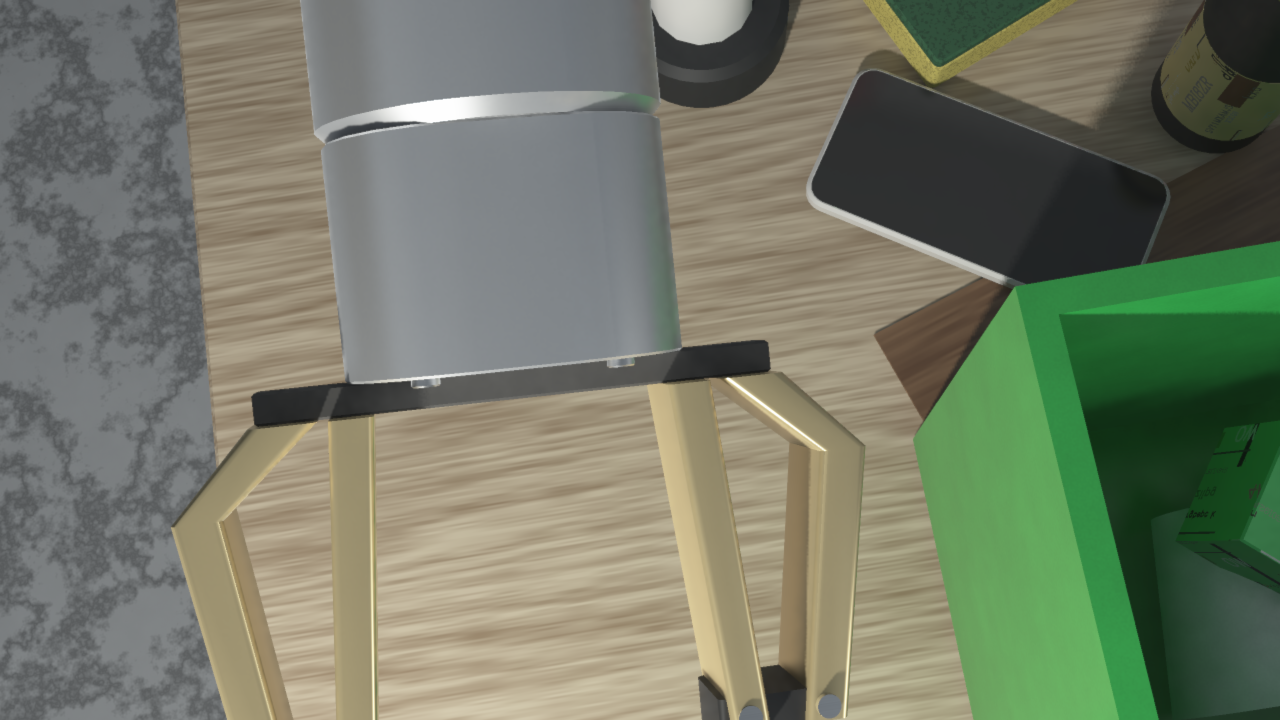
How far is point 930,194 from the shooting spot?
2.140 feet

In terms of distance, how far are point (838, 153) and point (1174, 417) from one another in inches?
7.18

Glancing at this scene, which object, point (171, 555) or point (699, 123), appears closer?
point (699, 123)

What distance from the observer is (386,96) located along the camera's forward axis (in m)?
0.25

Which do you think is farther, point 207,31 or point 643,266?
point 207,31

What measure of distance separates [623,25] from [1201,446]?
447 mm

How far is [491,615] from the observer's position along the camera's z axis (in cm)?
62.6

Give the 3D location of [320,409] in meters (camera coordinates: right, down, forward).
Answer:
(-0.057, 0.009, 0.267)

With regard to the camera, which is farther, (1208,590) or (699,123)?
(699,123)

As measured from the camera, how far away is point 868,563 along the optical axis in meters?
0.62

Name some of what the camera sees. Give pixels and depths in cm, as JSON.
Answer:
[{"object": "cup", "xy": [1214, 631], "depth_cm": 55.1}]

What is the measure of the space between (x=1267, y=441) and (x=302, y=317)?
15.71 inches

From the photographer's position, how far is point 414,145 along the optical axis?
0.815ft

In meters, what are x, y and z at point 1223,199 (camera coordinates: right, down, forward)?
(0.256, -0.071, 0.654)

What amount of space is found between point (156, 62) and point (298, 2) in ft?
3.02

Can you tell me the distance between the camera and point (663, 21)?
0.64 meters

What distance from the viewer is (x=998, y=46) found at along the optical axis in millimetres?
673

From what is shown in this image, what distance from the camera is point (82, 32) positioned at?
1556 mm
